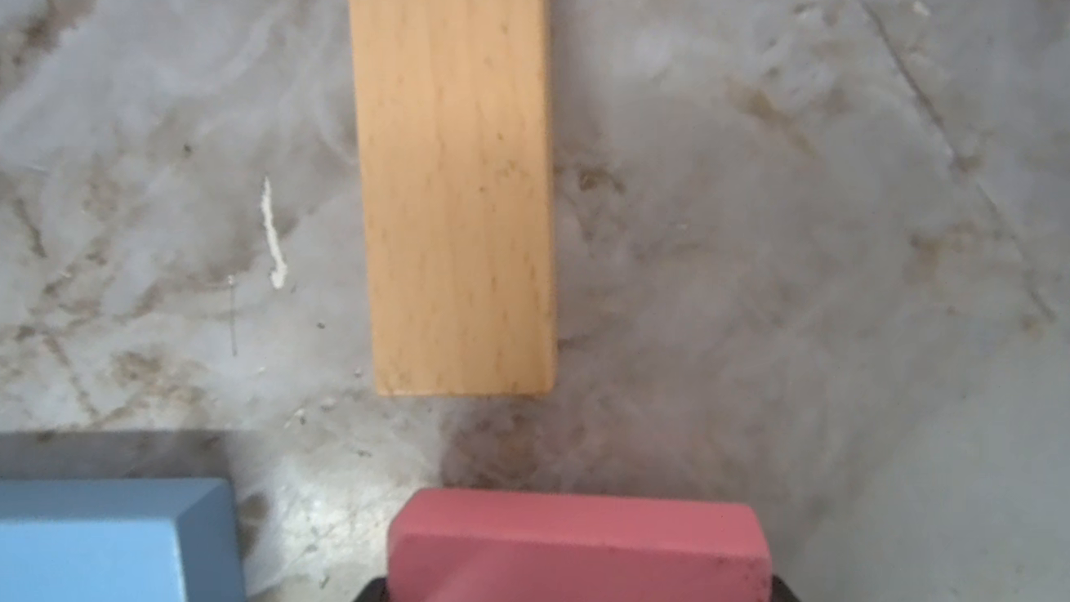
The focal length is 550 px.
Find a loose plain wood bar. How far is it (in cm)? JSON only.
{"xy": [451, 96], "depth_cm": 8.3}
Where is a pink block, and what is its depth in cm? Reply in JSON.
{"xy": [578, 595], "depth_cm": 8.4}
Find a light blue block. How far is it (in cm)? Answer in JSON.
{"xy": [31, 578], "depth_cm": 9.5}
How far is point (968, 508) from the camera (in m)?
0.104
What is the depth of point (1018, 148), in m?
0.096
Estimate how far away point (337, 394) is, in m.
0.104
